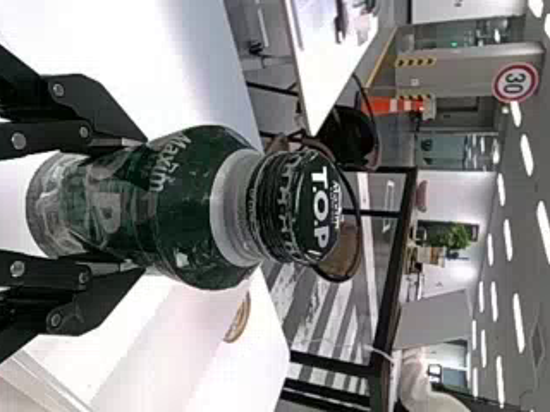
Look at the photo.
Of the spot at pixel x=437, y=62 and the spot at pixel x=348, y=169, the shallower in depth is the spot at pixel x=348, y=169.
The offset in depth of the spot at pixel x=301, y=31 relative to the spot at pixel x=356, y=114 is -64 cm.
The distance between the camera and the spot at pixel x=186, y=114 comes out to 36 cm.
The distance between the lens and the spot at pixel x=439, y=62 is 727 cm.
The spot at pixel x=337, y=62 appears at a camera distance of 133 cm.
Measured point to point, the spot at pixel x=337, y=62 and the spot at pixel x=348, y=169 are 66 cm apart.
